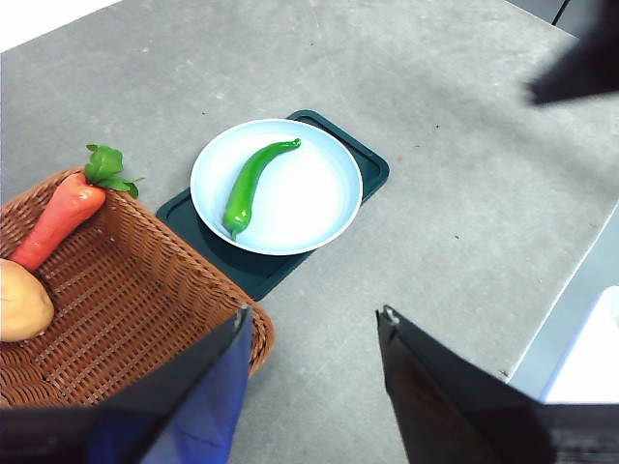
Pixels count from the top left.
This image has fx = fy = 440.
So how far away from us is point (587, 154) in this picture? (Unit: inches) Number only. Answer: 24.5
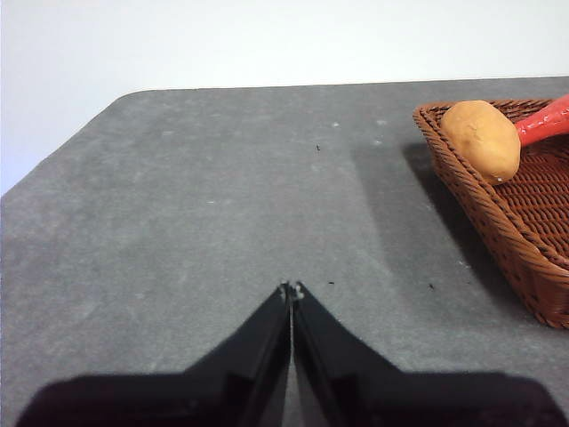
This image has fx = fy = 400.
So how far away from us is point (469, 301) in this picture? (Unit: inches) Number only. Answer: 11.1
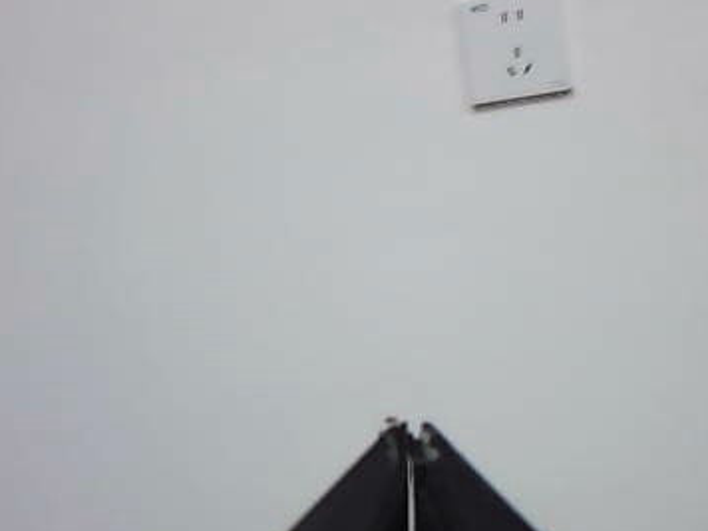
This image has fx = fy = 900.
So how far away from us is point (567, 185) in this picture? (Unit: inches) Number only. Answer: 29.1
